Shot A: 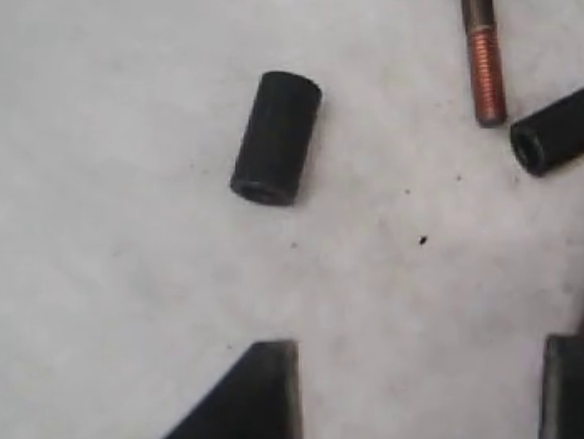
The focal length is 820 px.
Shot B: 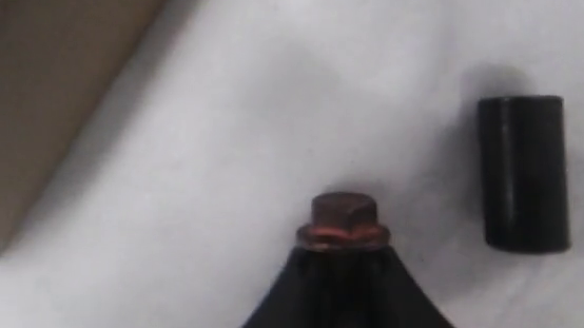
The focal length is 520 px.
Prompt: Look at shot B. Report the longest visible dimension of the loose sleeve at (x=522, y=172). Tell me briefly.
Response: Roughly 3.6 centimeters.

